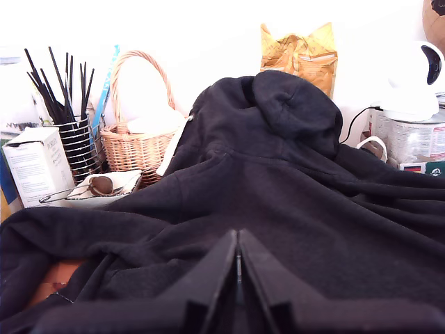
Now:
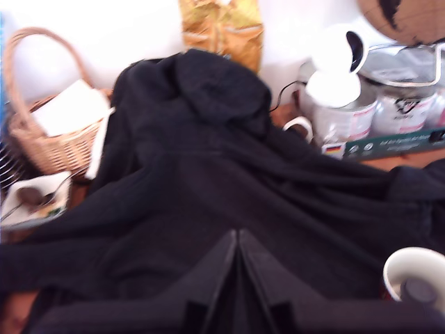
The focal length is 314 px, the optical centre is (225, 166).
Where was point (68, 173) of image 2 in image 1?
[140, 171]
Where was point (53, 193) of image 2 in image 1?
[122, 187]
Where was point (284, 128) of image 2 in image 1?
[356, 147]
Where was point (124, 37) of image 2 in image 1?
[208, 70]
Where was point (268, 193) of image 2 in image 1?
[339, 198]
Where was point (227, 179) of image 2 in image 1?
[294, 184]
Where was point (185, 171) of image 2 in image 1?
[251, 174]
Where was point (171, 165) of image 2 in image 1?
[237, 166]
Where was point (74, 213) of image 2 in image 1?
[138, 193]
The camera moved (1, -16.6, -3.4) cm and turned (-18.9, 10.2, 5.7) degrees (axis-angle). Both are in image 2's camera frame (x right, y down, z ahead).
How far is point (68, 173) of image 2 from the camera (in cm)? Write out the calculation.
In image 1: (140, 171)
Lens distortion: small
With the camera's turn undone = (140, 171) rotated by (18.9, -10.2, -5.7) degrees = (65, 73)
Disparity in y = 73 − 173 = -100 px
Pixels from centre = 73 − 166 = -93 px
Depth = (focal length × move down − pixels from centre × move ahead) / disparity = (314 × (-16.6) − (-93) × (-3.4)) / (-100) = (-5212.4 − 316.2) / (-100) = -5528.6 / (-100) = 55.3 cm
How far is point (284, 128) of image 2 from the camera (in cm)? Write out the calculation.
In image 1: (356, 147)
Lens distortion: small
With the camera's turn undone = (356, 147) rotated by (18.9, -10.2, -5.7) degrees = (294, 30)
Disparity in y = 30 − 128 = -98 px
Pixels from centre = 30 − 166 = -136 px
Depth = (focal length × move down − pixels from centre × move ahead) / disparity = (314 × (-16.6) − (-136) × (-3.4)) / (-98) = (-5212.4 − 462.4) / (-98) = -5674.8 / (-98) = 57.9 cm
